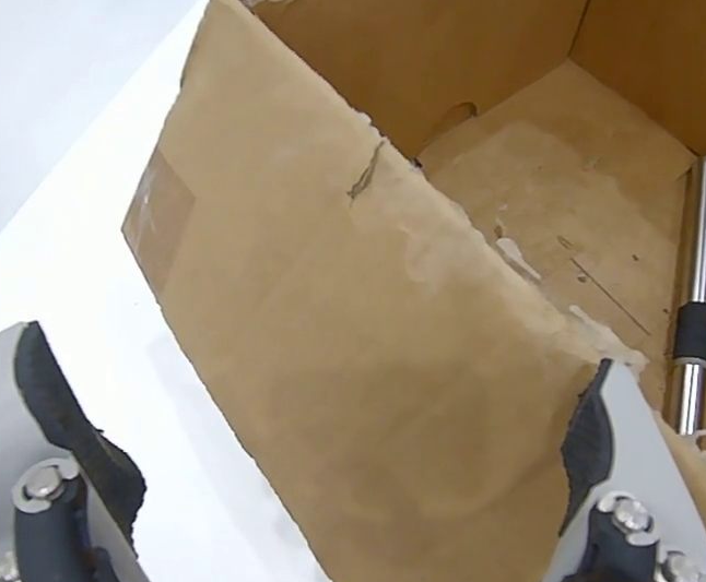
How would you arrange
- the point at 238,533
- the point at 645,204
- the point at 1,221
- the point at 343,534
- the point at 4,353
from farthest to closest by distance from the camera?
the point at 1,221
the point at 645,204
the point at 238,533
the point at 343,534
the point at 4,353

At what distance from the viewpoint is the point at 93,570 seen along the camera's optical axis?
66 mm

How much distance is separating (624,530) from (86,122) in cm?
143.3

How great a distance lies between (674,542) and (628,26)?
33.6cm

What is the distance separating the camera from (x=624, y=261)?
310 mm

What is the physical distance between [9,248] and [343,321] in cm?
30.8

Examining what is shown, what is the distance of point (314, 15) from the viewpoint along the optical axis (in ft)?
0.716

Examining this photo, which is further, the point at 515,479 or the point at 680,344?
the point at 680,344

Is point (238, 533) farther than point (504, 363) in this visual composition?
Yes

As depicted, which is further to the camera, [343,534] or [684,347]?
[684,347]

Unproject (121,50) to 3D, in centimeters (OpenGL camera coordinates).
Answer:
(-58.8, 61.2, -133.8)

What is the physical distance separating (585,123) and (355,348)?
280 millimetres

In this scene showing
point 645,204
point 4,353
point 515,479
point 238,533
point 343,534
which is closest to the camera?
point 4,353

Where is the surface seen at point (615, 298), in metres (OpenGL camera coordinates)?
(0.148, -0.005, -0.301)

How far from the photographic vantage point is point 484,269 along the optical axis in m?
0.132

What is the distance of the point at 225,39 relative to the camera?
19.3 centimetres

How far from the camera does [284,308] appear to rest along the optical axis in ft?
0.588

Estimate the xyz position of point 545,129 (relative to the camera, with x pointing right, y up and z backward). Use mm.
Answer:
(124, 104, -352)

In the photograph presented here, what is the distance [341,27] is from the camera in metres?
0.231

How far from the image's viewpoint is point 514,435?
125 millimetres

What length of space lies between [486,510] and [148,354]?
238mm

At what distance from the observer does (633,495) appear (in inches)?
3.19

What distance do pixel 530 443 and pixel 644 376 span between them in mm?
195
